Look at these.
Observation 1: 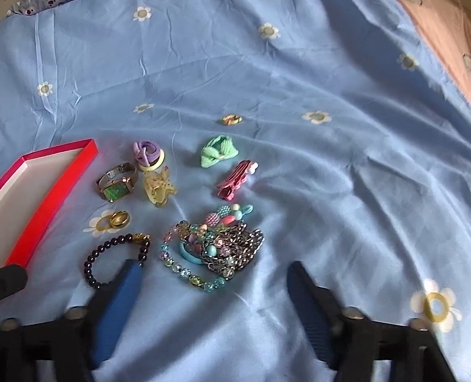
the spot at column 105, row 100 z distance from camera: 0.51 m.
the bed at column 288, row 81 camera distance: 0.46 m.
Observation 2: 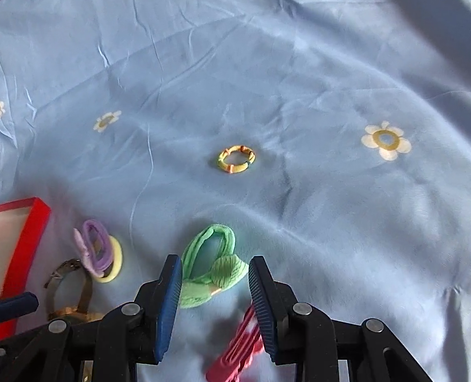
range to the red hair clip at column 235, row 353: 0.11 m.
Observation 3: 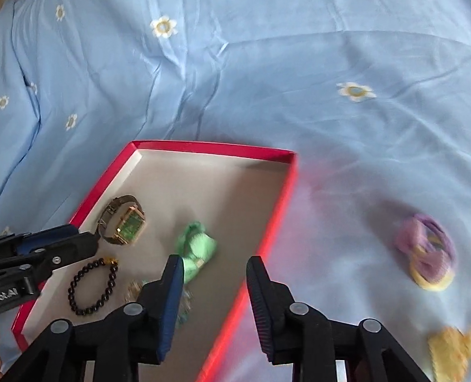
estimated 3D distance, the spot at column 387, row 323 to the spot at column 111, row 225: 0.27 m.
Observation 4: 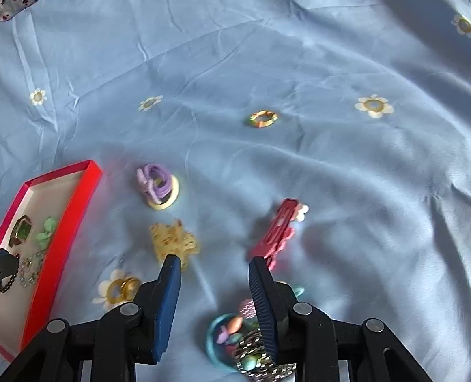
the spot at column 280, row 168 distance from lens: 0.21 m.
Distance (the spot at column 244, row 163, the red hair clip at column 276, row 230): 0.07 m.
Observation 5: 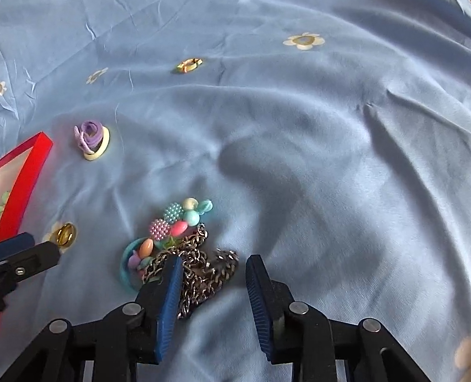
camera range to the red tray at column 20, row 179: 0.22 m.
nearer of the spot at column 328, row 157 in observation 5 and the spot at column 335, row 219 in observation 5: The spot at column 335, row 219 in observation 5.
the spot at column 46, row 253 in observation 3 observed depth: 0.12 m.
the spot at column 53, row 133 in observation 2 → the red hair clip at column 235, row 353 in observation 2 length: 0.42 m.
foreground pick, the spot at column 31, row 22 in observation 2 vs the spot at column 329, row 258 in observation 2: The spot at column 329, row 258 in observation 2.
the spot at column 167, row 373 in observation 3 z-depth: 0.14 m.
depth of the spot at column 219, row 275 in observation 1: 0.18 m.
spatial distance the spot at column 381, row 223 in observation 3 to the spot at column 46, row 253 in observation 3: 0.23 m.
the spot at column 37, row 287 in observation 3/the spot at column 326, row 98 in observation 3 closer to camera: The spot at column 37, row 287 in observation 3.
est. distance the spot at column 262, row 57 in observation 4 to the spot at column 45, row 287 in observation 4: 0.43 m.
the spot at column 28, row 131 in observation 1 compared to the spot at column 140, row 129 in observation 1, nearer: The spot at column 140, row 129 in observation 1.
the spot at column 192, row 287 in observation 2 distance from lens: 0.13 m.
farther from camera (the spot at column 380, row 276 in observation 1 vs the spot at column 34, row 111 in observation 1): The spot at column 34, row 111 in observation 1.
